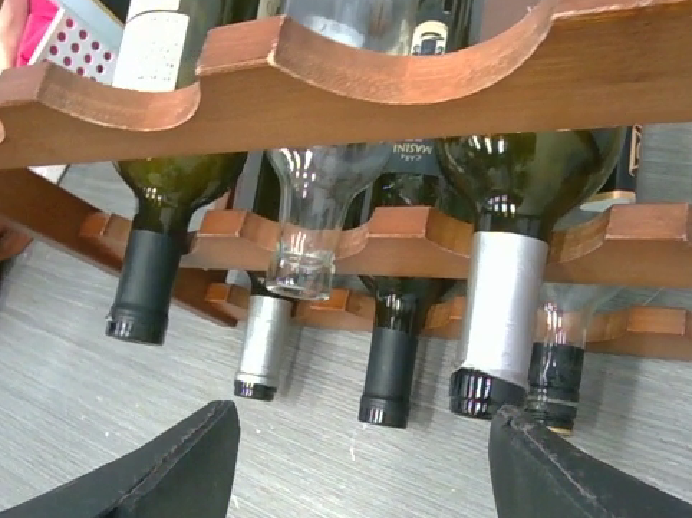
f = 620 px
> Which way should the wine rack at (x=613, y=58) slide to reach the farther side edge of the photo, right or left?
left
> With respect to the bottle at (x=178, y=184), does a leftward slide of the gripper in the camera image move it toward it or away from it?
toward it
